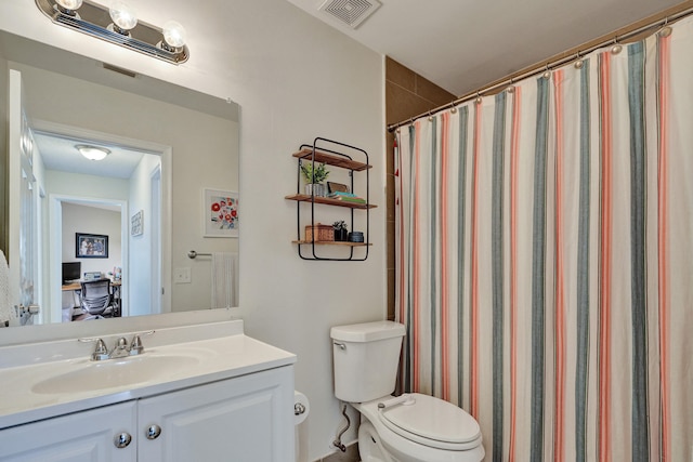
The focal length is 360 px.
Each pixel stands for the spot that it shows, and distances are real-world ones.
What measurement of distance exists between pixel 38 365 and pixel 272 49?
1504mm

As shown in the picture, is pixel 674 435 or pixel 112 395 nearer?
pixel 112 395

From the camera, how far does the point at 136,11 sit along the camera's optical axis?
1316mm

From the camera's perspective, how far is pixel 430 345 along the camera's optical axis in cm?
192

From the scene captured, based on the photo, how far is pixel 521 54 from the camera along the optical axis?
218 cm

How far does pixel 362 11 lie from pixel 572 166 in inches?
48.1

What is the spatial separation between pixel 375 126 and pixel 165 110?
45.6 inches

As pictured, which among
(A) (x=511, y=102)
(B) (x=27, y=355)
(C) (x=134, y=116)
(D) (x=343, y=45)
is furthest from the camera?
(D) (x=343, y=45)

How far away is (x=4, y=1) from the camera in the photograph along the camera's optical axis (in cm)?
110

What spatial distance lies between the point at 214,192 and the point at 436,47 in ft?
5.03

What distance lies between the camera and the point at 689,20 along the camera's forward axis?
46.0 inches

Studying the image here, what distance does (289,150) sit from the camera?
1.71 meters

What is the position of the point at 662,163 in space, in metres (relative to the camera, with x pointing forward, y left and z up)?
(1.21, -1.07, 0.23)

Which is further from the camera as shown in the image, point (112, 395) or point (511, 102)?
point (511, 102)

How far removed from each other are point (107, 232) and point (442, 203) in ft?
4.96

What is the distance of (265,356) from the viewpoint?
3.69 ft

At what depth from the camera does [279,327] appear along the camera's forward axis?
164 centimetres

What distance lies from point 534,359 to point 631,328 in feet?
1.25

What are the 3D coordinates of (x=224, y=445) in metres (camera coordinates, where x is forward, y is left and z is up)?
(0.98, 0.33, -0.59)

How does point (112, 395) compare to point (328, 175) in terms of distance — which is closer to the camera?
point (112, 395)

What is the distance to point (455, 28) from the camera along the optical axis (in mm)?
1923

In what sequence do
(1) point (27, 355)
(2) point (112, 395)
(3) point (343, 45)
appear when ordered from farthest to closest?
1. (3) point (343, 45)
2. (1) point (27, 355)
3. (2) point (112, 395)

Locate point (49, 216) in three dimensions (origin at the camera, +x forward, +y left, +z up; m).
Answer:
(1.18, 0.98, 0.05)
